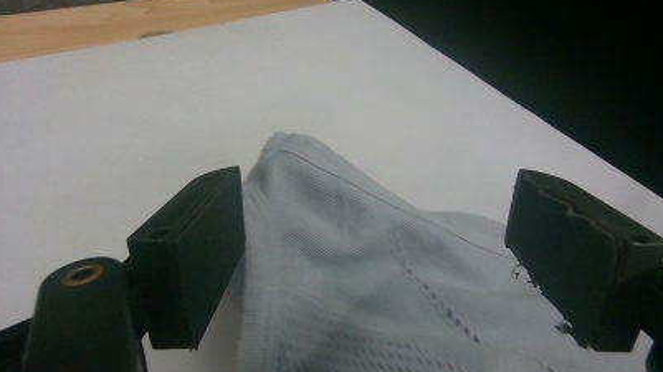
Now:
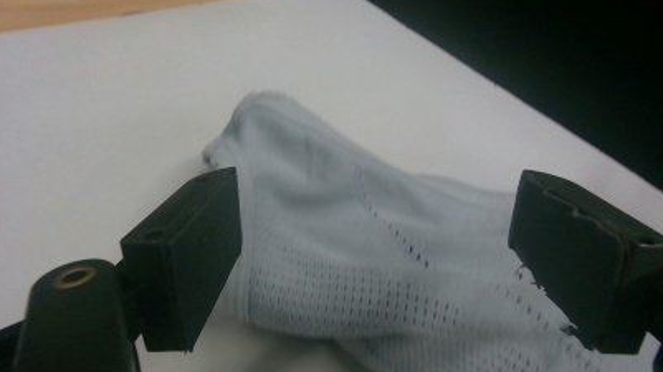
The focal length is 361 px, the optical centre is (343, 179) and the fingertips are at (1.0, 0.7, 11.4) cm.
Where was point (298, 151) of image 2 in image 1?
[329, 203]
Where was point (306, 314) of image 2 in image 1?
out of view
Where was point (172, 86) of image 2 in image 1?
[194, 116]
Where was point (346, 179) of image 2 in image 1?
[380, 234]
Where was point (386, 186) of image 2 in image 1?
[421, 240]
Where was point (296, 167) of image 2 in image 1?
[326, 222]
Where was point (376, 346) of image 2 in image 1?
out of view
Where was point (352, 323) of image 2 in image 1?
out of view
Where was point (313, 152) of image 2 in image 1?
[345, 206]
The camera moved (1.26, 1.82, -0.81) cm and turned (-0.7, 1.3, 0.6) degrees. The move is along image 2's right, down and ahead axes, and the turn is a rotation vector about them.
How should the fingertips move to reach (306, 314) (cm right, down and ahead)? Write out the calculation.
Same point in image 1: out of view, so can't triangulate
Estimated depth: about 15.1 cm
Right of the camera = (x - centre x) * depth / focal length = (306 - 343) * 15.1 / 361 = -1.5 cm
Down from the camera = (y - centre y) * depth / focal length = (314 - 179) * 15.1 / 361 = 5.6 cm
Offset = (right, down, depth) - fingertips = (-1.5, 5.6, 15.1) - (1.0, 0.7, 11.4) = (-2.5, 4.9, 3.7) cm
Would the fingertips close on that exact spot? no
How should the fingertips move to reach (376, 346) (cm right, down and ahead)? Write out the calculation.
Same point in image 1: out of view, so can't triangulate
Estimated depth: about 16.2 cm
Right of the camera = (x - centre x) * depth / focal length = (376 - 343) * 16.2 / 361 = 1.5 cm
Down from the camera = (y - centre y) * depth / focal length = (346 - 179) * 16.2 / 361 = 7.5 cm
Offset = (right, down, depth) - fingertips = (1.5, 7.5, 16.2) - (1.0, 0.7, 11.4) = (0.5, 6.8, 4.8) cm
Would the fingertips close on that exact spot? no
